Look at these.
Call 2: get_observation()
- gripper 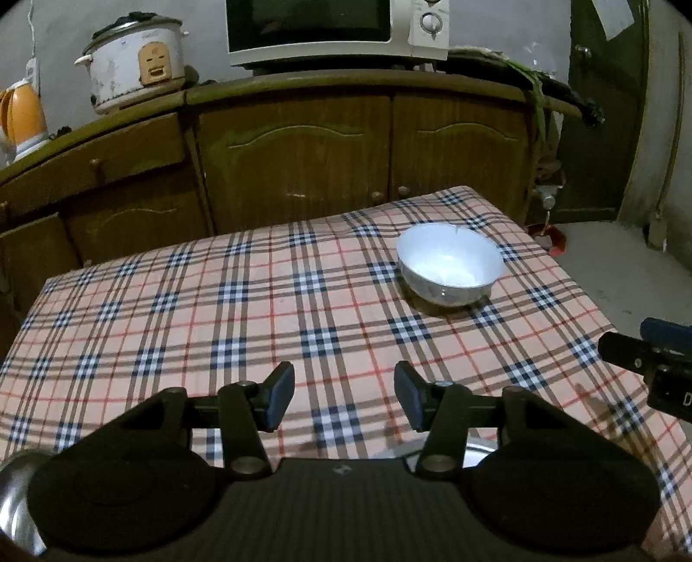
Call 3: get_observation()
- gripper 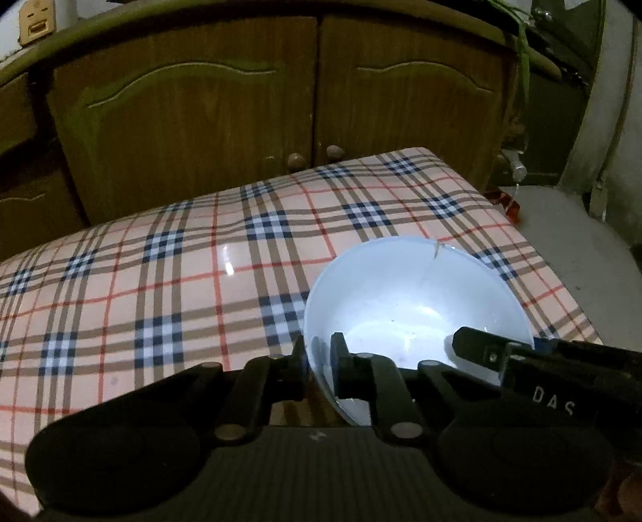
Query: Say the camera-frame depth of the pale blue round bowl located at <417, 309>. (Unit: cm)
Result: 19.4 centimeters
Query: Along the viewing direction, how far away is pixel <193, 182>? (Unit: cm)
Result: 39.5 centimeters
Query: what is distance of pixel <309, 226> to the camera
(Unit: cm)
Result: 28.2 centimeters
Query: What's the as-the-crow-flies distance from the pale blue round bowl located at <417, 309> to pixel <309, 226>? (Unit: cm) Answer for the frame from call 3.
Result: 13.5 centimeters
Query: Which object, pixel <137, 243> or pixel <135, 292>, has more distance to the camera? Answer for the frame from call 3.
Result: pixel <137, 243>
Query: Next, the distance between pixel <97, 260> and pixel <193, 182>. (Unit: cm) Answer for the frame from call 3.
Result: 20.2 centimeters
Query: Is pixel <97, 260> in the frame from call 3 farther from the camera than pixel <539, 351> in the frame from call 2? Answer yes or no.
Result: no
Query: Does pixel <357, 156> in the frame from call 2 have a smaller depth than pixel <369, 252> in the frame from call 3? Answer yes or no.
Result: no
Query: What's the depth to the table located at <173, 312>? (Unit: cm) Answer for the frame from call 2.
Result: 37.5 centimeters
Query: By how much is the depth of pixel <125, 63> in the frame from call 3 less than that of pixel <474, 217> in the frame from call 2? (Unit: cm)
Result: 30.1 centimeters
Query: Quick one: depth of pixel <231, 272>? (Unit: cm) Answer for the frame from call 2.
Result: 43.0 centimeters
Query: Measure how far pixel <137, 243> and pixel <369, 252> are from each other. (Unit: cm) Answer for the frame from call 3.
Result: 22.0 centimeters
